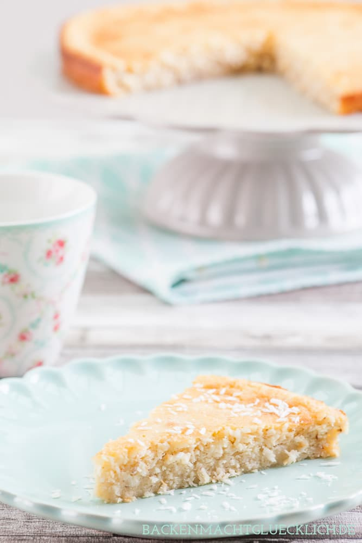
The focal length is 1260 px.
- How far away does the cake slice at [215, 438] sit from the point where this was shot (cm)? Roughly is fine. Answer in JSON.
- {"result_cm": 58}
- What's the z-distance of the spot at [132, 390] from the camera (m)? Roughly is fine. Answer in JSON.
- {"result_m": 0.65}
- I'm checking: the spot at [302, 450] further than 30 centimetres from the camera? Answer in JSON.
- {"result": true}
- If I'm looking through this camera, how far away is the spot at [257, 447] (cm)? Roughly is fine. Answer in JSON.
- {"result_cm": 58}
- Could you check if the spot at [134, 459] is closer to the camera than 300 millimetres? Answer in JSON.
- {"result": false}
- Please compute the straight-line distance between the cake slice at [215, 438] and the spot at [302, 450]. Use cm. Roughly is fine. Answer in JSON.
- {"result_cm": 4}
